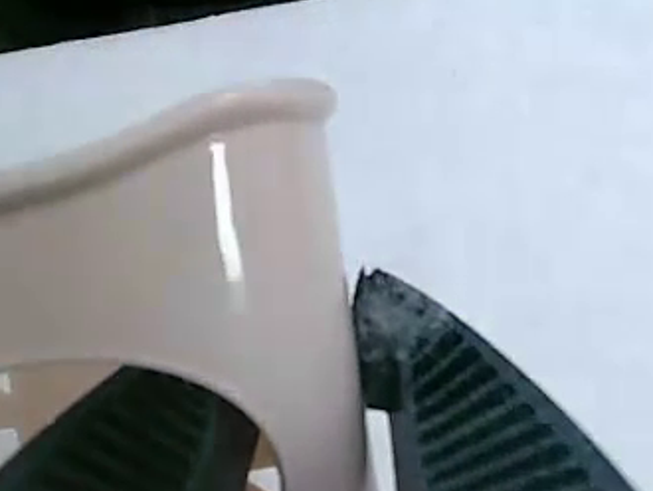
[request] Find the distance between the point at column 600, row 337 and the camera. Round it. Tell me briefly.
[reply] Roughly 0.23 m from the viewpoint.
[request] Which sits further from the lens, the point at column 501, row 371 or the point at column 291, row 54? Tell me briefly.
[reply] The more distant is the point at column 291, row 54.
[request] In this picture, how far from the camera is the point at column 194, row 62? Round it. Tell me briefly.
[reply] Roughly 0.29 m.
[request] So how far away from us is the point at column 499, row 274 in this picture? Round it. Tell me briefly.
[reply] Estimated at 0.24 m.
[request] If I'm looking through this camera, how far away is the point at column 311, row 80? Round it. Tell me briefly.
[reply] About 0.27 m from the camera.
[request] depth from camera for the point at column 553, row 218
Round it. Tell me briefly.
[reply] The depth is 0.25 m.
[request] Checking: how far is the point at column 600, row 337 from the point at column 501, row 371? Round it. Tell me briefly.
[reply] ~0.13 m
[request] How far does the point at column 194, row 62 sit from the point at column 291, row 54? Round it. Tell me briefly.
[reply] Around 0.03 m, point to point.
